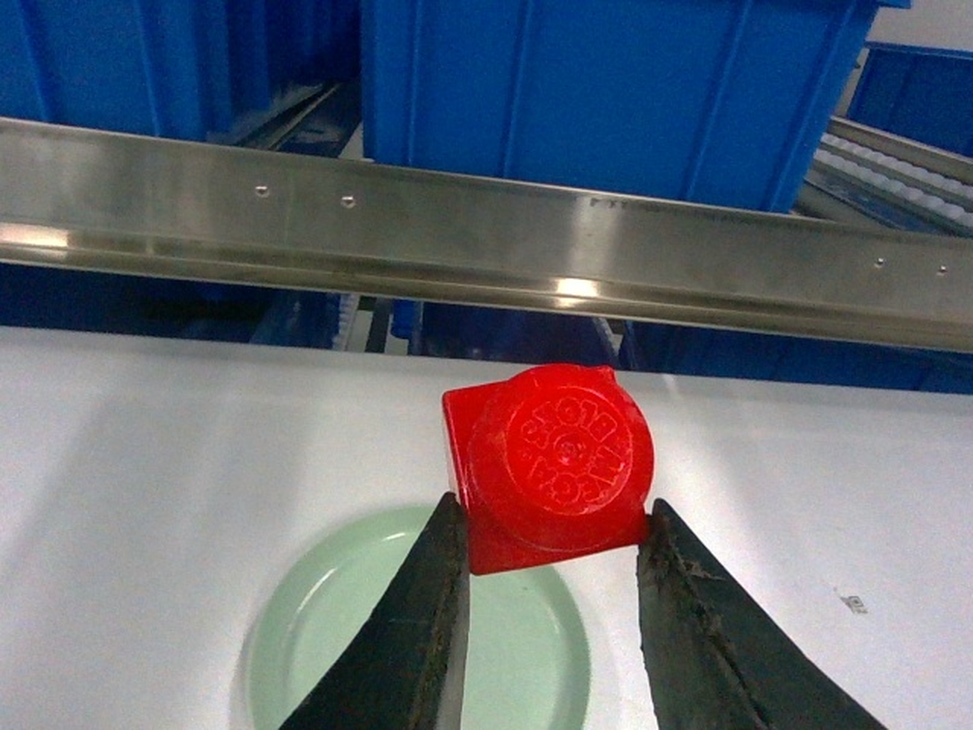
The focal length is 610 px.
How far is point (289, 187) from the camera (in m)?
0.409
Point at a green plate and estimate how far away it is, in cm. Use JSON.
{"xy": [514, 650], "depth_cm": 35.1}
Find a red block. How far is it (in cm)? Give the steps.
Pixel: (551, 469)
Endpoints: (453, 483), (653, 442)
Span in pixels = sqrt((653 - 453)**2 + (483 - 442)**2) = 204 px
Physical span ~ 3.2 cm
Distance from the camera = focal length * physical span / span in pixels = 610 * 3.2 / 204 = 9.6 cm
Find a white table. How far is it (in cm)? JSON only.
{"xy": [152, 457], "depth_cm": 42.2}
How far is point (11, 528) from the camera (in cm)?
36.8
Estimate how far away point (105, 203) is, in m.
0.404
